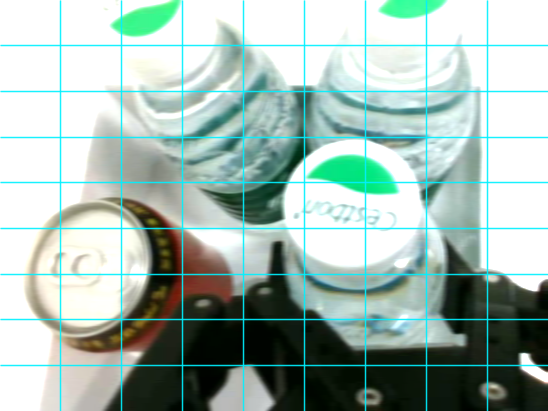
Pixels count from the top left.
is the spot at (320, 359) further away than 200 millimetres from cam No
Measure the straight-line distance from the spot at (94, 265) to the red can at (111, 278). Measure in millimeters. Approximately 9 millimetres
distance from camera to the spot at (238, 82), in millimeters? Approximately 171 millimetres
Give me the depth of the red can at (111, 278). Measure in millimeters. Approximately 201 millimetres
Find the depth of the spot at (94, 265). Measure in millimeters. Approximately 204 millimetres
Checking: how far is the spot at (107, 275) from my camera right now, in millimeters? Approximately 202 millimetres
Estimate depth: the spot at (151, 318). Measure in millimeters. Approximately 204 millimetres
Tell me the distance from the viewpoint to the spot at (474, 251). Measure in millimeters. Approximately 231 millimetres
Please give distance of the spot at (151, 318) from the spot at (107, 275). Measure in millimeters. Approximately 24 millimetres
